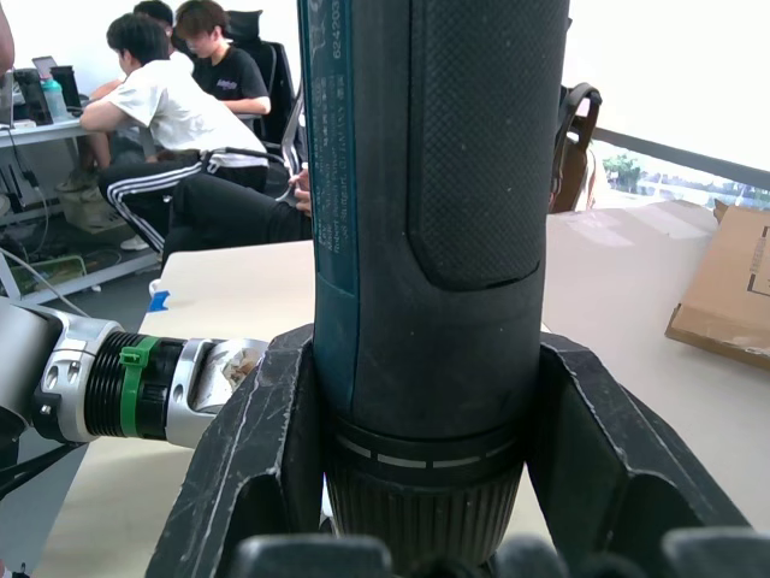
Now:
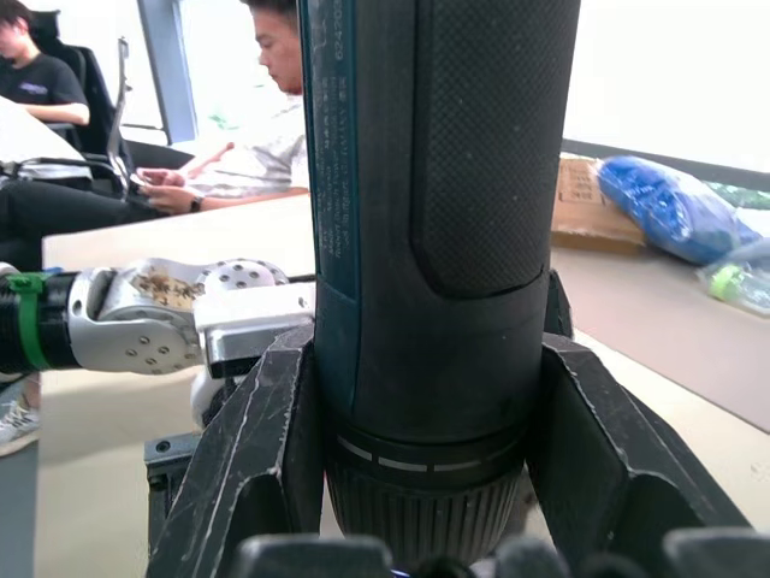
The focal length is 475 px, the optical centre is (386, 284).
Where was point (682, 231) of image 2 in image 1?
out of view
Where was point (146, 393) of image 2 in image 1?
[153, 496]
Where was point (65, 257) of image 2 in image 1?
[172, 284]
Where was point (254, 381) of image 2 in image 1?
on the gripper
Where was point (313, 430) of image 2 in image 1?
on the gripper
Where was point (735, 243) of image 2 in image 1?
out of view
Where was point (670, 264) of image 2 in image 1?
out of view
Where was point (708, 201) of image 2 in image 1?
out of view
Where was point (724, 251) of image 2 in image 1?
out of view
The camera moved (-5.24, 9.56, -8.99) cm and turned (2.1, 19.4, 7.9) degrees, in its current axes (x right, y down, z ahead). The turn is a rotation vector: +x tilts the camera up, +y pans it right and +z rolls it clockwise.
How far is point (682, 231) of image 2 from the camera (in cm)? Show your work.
In image 1: out of view, so can't triangulate
Estimated depth: about 47.3 cm
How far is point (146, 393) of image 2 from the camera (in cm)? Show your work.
In image 1: (153, 496)
Lens distortion: small
Without the rotation = (153, 496) rotated by (-2.1, -19.4, -7.9) degrees = (-59, 630)
Parallax in y = 630 - 393 = 237 px
Pixels from centre = 630 - 284 = 346 px
Depth = (focal length * move down - pixels from centre * move ahead) / parallax = (475 * 9.56 - 346 * (-8.99)) / 237 = (4541 - (-3110.54)) / 237 = 7651.54 / 237 = 32.3 cm
